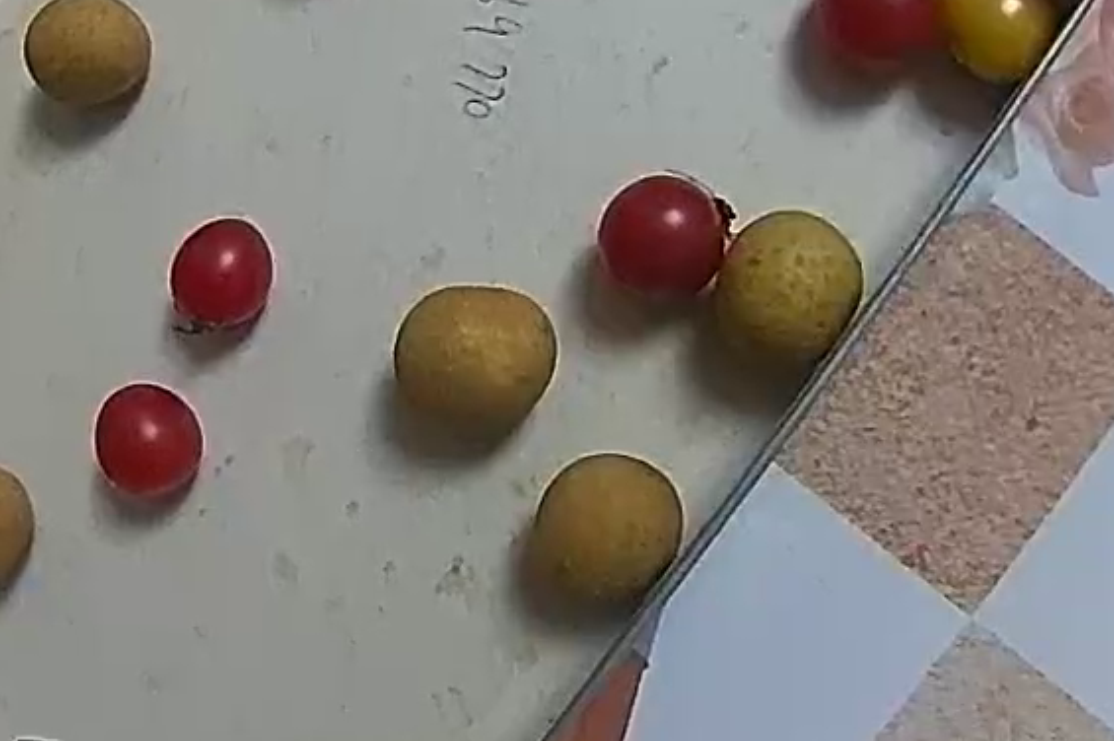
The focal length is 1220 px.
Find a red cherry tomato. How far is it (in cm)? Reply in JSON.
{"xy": [657, 233], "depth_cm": 20.8}
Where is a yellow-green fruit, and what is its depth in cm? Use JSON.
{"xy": [789, 286], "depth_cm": 20.0}
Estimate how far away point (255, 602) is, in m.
0.231
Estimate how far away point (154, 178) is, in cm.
23.9
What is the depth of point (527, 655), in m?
0.225
